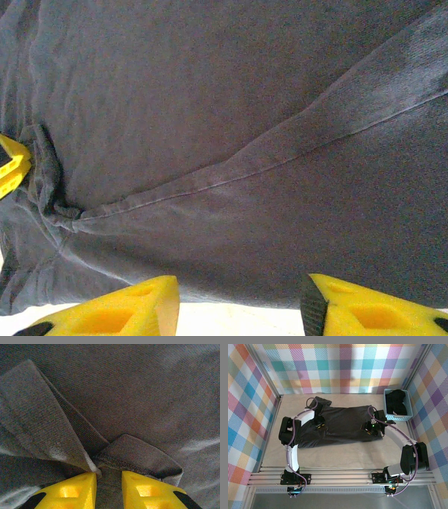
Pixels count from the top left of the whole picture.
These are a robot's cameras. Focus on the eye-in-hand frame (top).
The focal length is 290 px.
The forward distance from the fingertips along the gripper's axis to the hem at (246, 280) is 88 mm.
